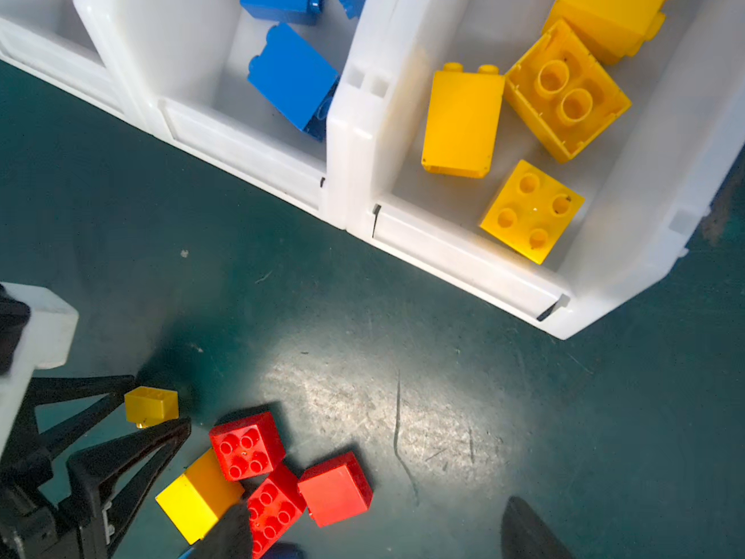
- How wide should I open the fingers to get around the red neighbour at x=337, y=490? Measure in mm. No need to be exact.
- 41 millimetres
- Which is closer to where the photo was taken from, the square yellow brick at x=199, y=497 or the blue lego at x=291, y=73?
- the blue lego
